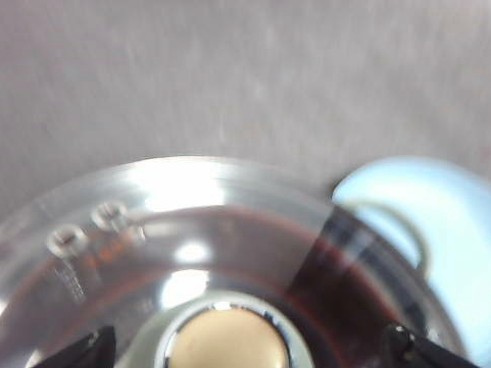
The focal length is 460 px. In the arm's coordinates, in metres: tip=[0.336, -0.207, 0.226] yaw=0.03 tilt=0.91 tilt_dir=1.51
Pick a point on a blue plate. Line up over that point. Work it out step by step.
Blue plate: pixel (480, 255)
Spot straight below the gripper: (243, 360)
Error right in the picture ≈ 0.234 m
Error up in the picture ≈ 0.164 m
Picture right, in the arm's axes = (cos(yaw), sin(yaw)) = (cos(0.03), sin(0.03)) = (1.000, 0.030)
Picture up, in the arm's axes = (-sin(yaw), cos(yaw)) = (-0.030, 1.000)
Move = error right × picture right + error up × picture up = 0.234 × (1.000, 0.030) + 0.164 × (-0.030, 1.000) = (0.229, 0.171) m
Target = tip + move = (0.336, -0.207) + (0.229, 0.171) = (0.565, -0.036) m
Distance to move = √(0.229² + 0.171²) = 0.286 m
Lined up already (within 0.02 m)? 0.286 ≥ 0.02, so no
